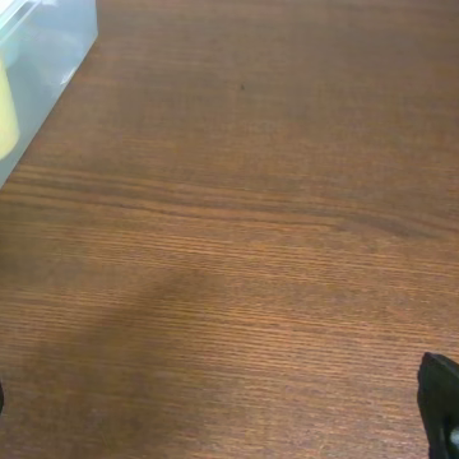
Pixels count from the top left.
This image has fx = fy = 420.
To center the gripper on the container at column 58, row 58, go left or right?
left

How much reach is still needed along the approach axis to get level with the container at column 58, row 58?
27.1 centimeters

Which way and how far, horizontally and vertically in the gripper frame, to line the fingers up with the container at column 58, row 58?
11.2 centimeters to the left, then 5.9 centimeters up

